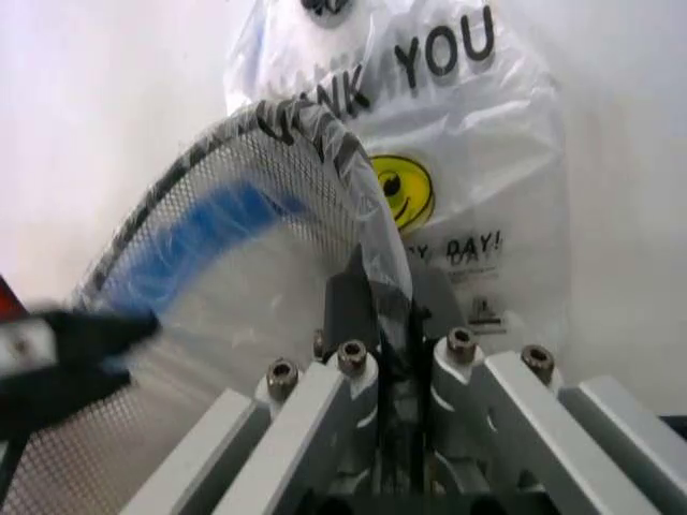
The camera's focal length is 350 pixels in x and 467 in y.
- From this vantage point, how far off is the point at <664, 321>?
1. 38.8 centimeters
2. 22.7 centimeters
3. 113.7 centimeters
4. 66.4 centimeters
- 1
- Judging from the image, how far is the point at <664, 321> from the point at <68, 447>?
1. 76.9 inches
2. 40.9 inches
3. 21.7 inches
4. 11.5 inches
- 3
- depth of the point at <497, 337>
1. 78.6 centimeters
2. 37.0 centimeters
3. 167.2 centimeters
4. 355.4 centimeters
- 2
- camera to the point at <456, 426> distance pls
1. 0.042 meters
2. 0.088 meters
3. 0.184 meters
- 2
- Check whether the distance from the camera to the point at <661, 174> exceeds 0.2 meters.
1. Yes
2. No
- 1
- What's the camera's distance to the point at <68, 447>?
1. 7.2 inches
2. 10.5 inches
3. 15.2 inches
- 1
